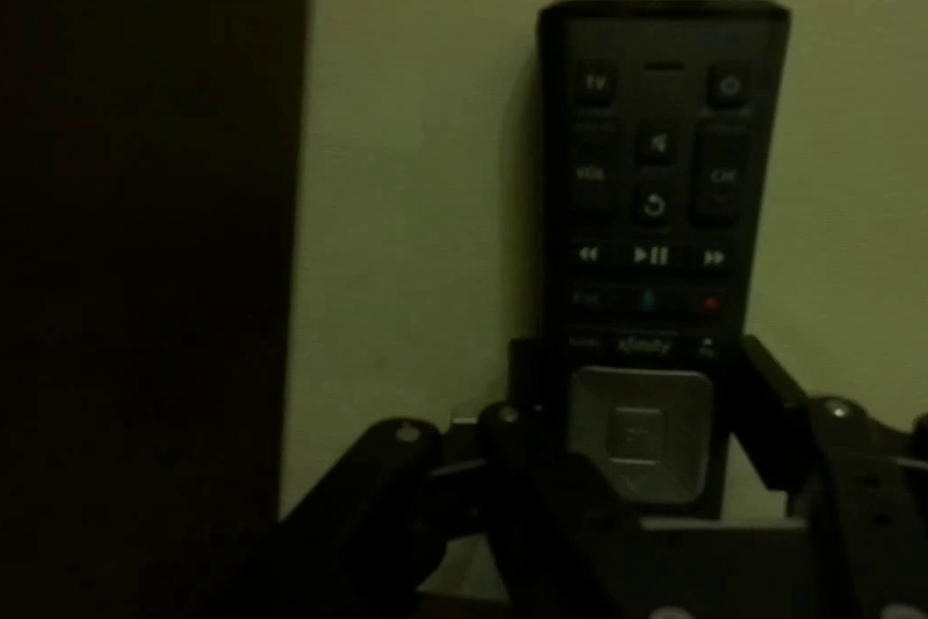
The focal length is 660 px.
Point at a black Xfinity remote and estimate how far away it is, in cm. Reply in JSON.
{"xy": [659, 66], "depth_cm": 12.6}
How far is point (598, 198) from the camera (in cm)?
13.3
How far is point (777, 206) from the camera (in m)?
0.160
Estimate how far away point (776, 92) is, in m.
0.126
